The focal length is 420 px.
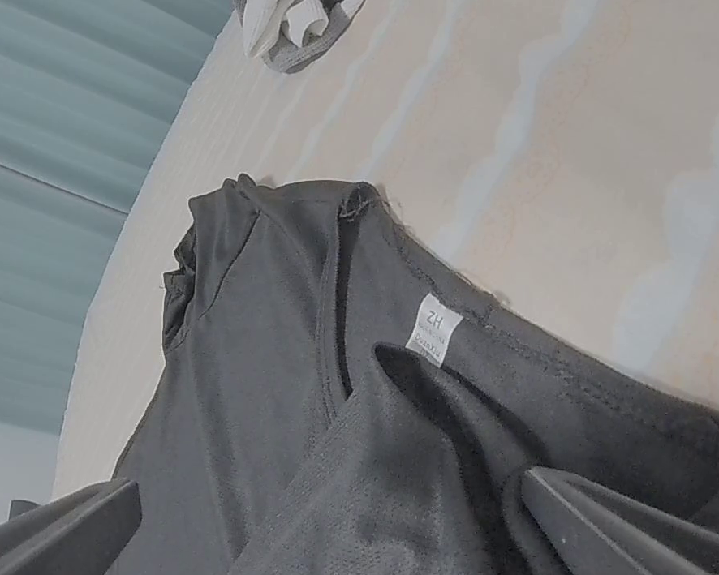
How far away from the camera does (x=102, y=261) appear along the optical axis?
1.62 metres

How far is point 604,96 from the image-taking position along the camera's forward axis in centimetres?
11.9

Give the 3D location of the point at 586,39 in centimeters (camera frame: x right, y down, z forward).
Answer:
(8.4, -8.8, 12.9)

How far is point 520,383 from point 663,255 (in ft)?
0.17

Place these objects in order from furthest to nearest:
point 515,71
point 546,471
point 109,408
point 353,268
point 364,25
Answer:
point 109,408
point 364,25
point 353,268
point 515,71
point 546,471

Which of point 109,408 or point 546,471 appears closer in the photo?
point 546,471

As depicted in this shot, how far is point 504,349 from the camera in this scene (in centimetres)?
12.1

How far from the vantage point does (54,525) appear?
5.8cm

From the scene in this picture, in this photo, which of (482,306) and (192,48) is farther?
(192,48)

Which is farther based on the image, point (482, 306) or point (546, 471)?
point (482, 306)

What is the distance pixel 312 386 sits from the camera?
18.3 centimetres

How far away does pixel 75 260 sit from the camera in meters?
1.58

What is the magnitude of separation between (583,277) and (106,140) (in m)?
1.69

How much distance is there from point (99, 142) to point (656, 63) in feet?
5.58

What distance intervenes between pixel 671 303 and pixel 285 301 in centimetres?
17.6

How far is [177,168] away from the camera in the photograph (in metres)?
0.72

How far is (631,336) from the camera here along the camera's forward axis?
0.319ft

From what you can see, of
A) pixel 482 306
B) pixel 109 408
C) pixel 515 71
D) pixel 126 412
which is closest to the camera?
pixel 482 306

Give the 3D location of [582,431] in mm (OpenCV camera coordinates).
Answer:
(55, 36, 96)

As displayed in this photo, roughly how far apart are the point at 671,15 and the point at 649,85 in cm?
2.9

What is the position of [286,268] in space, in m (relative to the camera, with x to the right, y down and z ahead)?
(-0.041, -0.010, 0.233)

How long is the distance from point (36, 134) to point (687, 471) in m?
1.82

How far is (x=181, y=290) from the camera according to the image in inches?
14.25
